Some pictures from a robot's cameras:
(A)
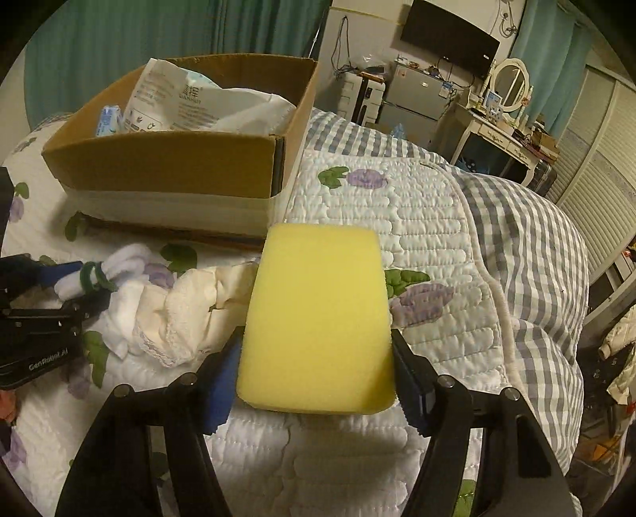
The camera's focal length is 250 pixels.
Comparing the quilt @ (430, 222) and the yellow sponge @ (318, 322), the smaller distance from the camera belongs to the yellow sponge.
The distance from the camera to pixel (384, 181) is 232 mm.
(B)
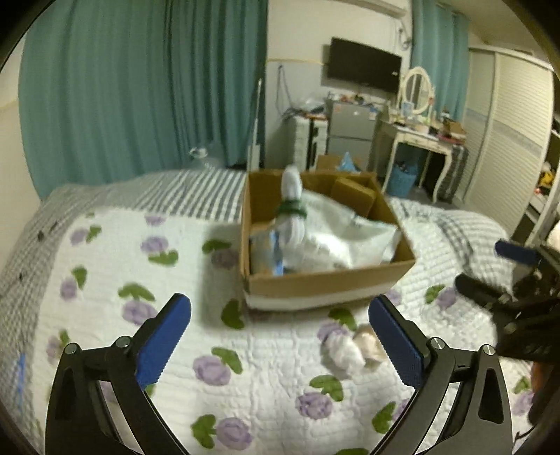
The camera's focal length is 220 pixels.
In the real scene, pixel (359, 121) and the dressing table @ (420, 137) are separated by 592 mm, point to point.
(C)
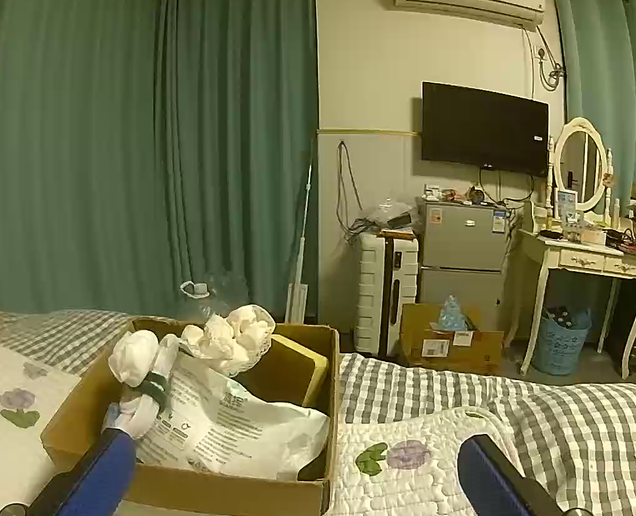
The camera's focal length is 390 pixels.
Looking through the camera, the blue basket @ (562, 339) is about 1596 mm away.
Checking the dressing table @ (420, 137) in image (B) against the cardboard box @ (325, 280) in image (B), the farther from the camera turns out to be the dressing table.
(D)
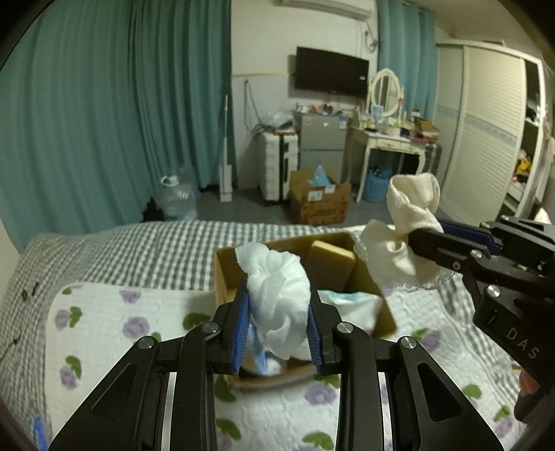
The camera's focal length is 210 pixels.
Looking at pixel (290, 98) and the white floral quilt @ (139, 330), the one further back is pixel (290, 98).
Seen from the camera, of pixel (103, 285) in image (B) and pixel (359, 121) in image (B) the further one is pixel (359, 121) in image (B).
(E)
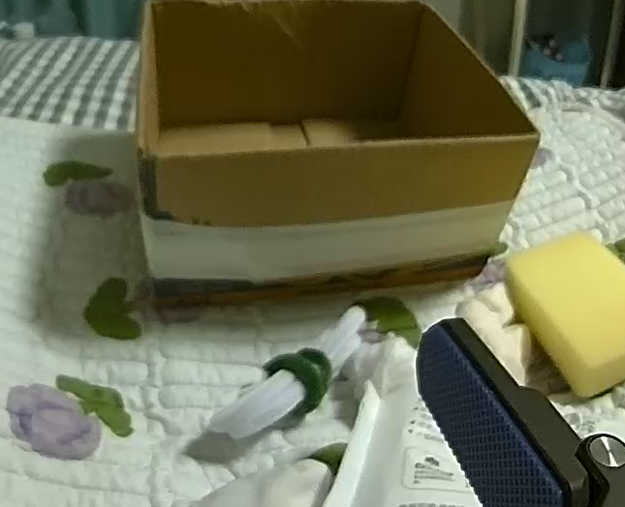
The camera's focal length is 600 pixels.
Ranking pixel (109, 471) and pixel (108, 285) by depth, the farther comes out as pixel (108, 285).
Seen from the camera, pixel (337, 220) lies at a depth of 301 mm.
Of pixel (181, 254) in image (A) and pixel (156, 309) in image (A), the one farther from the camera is pixel (181, 254) in image (A).
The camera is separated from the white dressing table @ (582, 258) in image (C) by 1522 mm.
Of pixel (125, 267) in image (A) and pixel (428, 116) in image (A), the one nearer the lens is pixel (125, 267) in image (A).
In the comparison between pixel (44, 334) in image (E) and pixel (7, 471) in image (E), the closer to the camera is pixel (7, 471) in image (E).
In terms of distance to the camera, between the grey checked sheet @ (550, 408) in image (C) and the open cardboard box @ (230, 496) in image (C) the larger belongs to the grey checked sheet.
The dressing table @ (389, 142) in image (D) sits 1554 mm from the camera.
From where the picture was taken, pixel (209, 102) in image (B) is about 1621 mm away.
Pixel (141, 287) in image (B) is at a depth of 211 mm.
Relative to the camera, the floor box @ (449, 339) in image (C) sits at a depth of 1413 mm.
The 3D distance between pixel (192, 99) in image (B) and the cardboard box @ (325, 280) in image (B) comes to 2057 mm.
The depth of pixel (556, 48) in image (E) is 2012 mm.
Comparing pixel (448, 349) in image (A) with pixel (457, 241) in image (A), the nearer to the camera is pixel (448, 349) in image (A).
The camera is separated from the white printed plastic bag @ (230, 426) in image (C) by 258 mm.
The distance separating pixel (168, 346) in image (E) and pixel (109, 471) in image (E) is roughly 83 mm.
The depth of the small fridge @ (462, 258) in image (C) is 1668 mm.
